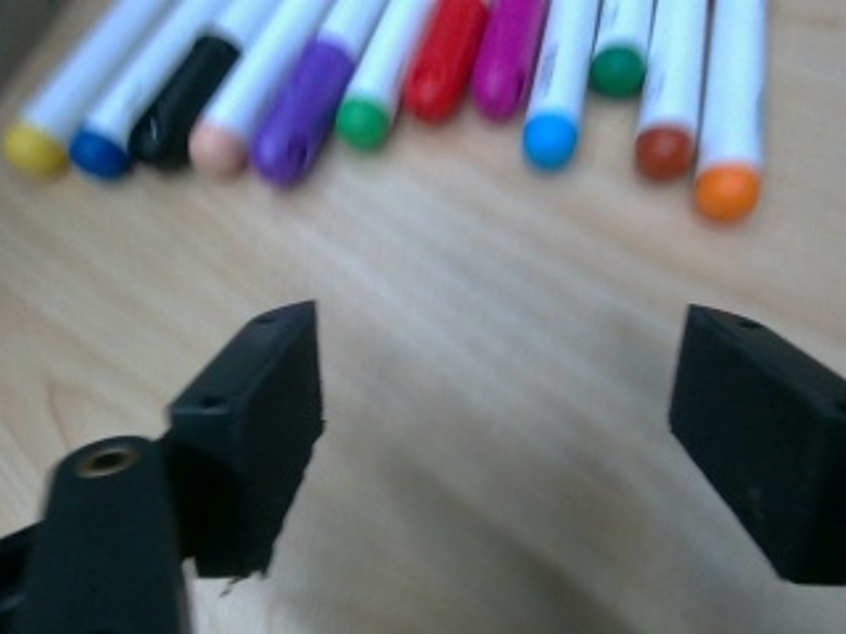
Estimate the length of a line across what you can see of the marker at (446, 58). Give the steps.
Actual size ≈ 1.6 cm
Edges: (419, 50), (472, 67)
Size in the image = √((472 − 419)² + (67 − 50)²) = 56 px
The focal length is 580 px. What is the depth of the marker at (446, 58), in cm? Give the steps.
Distance from the camera = focal length × actual size ÷ size in the image = 580 × 1.6 ÷ 56 = 16.6 cm
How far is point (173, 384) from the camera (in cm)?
13.5
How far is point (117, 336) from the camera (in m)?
0.142
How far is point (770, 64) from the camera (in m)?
0.172
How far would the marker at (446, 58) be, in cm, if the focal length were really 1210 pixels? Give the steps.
Distance from the camera = focal length × actual size ÷ size in the image = 1210 × 1.6 ÷ 56 = 34.6 cm
